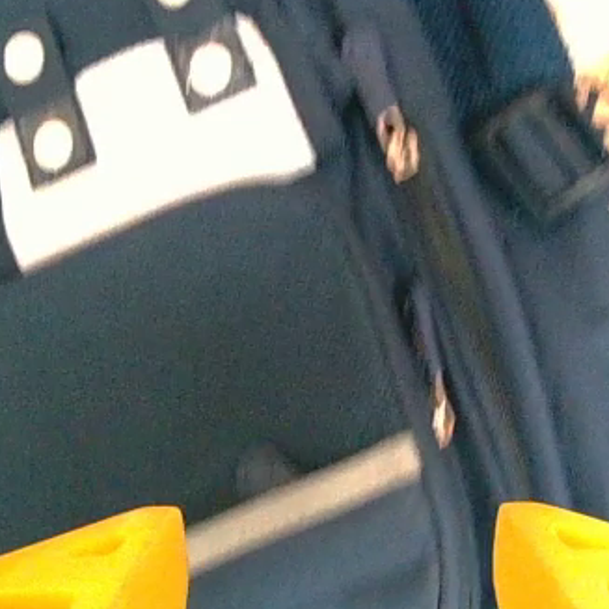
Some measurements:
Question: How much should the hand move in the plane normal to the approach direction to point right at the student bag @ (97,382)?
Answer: Left 69 millimetres; down 50 millimetres.

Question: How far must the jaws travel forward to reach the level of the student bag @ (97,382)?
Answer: About 107 millimetres.

